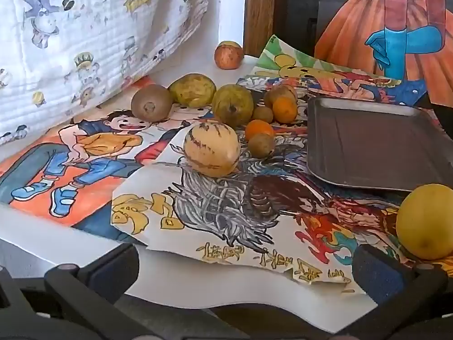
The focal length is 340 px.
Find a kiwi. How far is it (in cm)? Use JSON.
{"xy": [151, 105], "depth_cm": 40.7}
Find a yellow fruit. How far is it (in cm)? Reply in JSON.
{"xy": [432, 215], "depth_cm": 20.6}
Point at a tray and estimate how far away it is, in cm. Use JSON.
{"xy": [361, 144], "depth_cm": 41.1}
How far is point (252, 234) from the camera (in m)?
0.225
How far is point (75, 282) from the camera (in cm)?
7.9
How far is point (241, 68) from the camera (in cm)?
77.1
